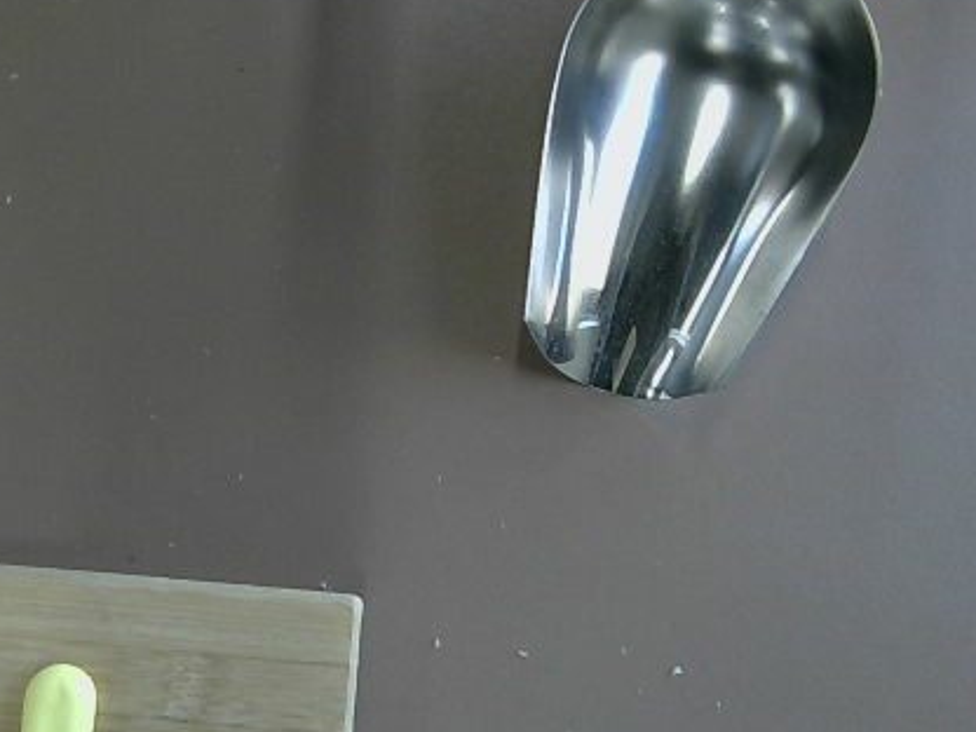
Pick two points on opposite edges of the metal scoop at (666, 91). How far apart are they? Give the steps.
Physical size ~ 9.4 cm
Edge pixels: (558, 67), (863, 135)
Size in pixels = sqrt((863 - 558)**2 + (135 - 67)**2) = 312 px
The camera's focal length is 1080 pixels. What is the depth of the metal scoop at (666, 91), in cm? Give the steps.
Depth = focal length * physical size / size in pixels = 1080 * 9.4 / 312 = 32.5 cm
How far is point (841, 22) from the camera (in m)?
0.323
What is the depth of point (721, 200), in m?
0.340
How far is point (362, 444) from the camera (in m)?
0.366
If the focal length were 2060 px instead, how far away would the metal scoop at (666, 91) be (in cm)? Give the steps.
Depth = focal length * physical size / size in pixels = 2060 * 9.4 / 312 = 62.1 cm
